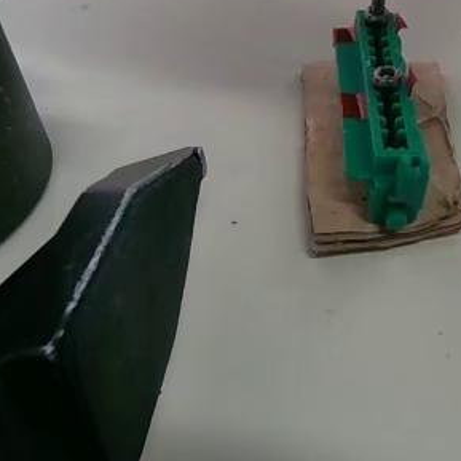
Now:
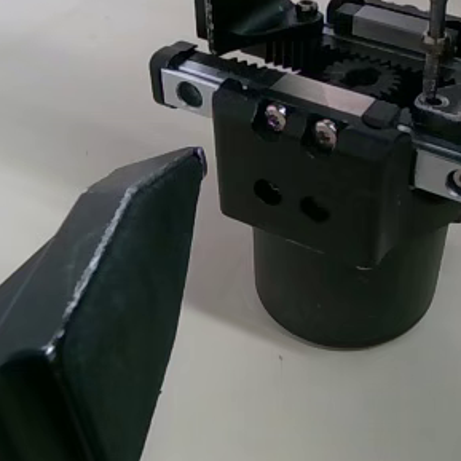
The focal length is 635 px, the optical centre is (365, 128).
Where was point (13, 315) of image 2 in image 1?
on the gripper
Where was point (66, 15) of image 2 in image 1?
out of view
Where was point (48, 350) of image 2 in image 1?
on the gripper
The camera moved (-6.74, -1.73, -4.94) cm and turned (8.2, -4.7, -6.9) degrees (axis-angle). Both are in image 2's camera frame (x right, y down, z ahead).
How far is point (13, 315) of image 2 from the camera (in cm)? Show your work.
In image 1: it moves with the camera, so can't triangulate
Estimated depth ≈ 6.1 cm
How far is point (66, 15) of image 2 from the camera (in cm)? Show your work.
In image 1: out of view, so can't triangulate
Estimated depth ≈ 28.4 cm
